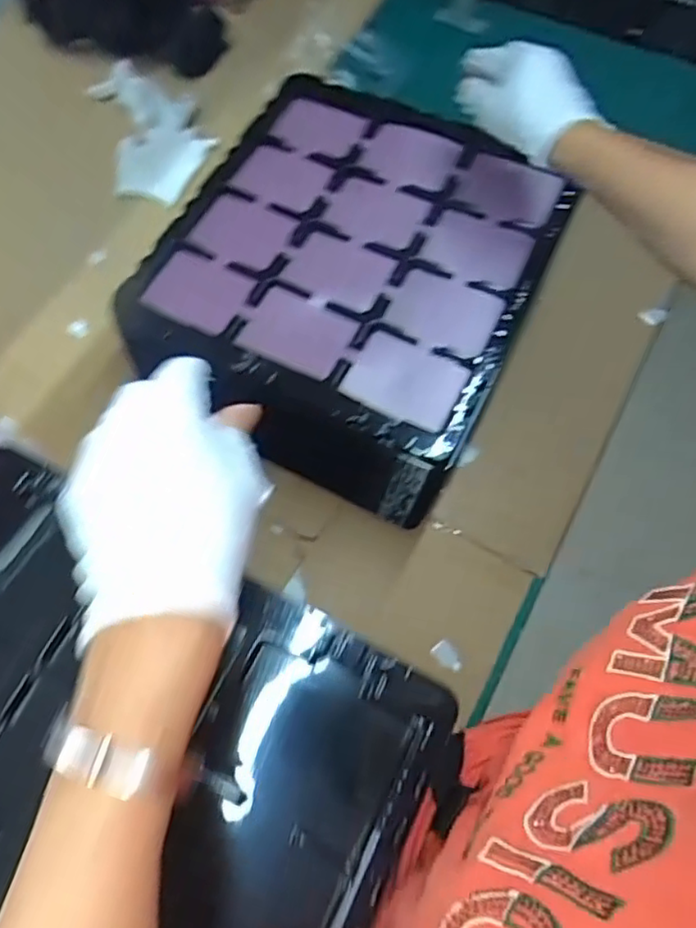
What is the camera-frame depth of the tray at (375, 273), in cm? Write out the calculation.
Opposite edges: (434, 115), (264, 458)
True size across the view ≈ 37.8 cm
Size in pixels = √((434 − 264)² + (458 − 115)²) = 383 px
Focal length ≈ 640 px
Distance = focal length × true size ÷ size in pixels = 640 × 37.8 ÷ 383 = 63.2 cm
